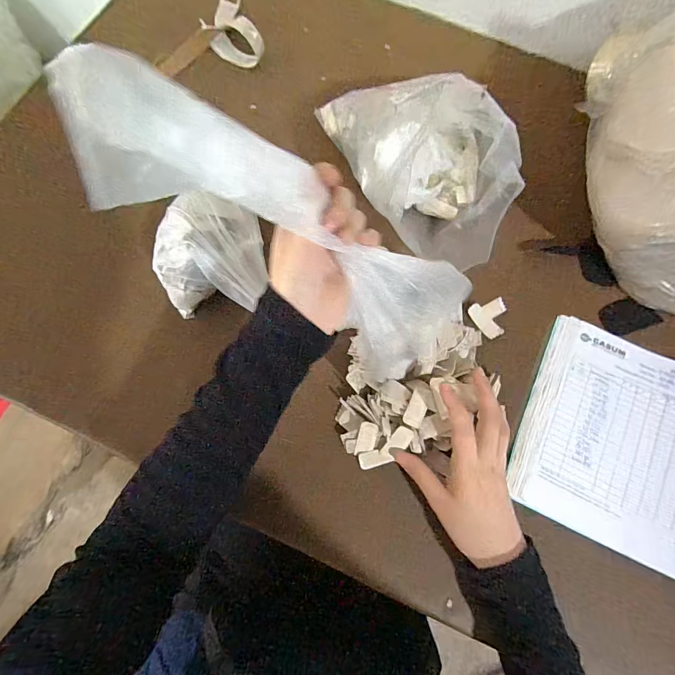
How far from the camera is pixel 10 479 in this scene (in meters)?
0.986

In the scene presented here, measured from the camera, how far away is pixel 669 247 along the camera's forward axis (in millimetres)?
357

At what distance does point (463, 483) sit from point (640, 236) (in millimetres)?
280

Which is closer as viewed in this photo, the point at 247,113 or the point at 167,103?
the point at 167,103

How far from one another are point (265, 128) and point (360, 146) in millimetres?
160

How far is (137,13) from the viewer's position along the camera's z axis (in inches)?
20.29

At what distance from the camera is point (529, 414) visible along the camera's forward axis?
1.308 feet

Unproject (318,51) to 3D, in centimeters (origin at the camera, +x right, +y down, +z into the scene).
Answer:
(-2.6, -38.5, 51.5)

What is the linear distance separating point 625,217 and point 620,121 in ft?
0.303

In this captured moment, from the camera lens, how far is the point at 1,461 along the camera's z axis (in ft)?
3.249

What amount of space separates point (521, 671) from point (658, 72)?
0.545m

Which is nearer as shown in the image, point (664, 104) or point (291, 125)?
point (664, 104)

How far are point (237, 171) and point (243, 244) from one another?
0.134 m

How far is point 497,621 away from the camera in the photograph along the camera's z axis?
340mm

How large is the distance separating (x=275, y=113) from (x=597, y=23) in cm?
41.3

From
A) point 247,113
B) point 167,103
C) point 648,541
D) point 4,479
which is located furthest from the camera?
point 4,479

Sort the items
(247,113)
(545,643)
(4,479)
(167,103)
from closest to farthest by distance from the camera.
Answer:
1. (167,103)
2. (545,643)
3. (247,113)
4. (4,479)

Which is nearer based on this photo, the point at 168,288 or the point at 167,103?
the point at 167,103

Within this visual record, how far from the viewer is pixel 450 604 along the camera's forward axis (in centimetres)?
35.0

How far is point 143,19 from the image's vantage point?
1.681 ft

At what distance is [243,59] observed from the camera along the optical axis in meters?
0.505

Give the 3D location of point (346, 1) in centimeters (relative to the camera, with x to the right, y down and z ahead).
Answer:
(1.2, -47.0, 53.4)

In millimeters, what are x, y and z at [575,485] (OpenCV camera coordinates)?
(234, 146, 377)
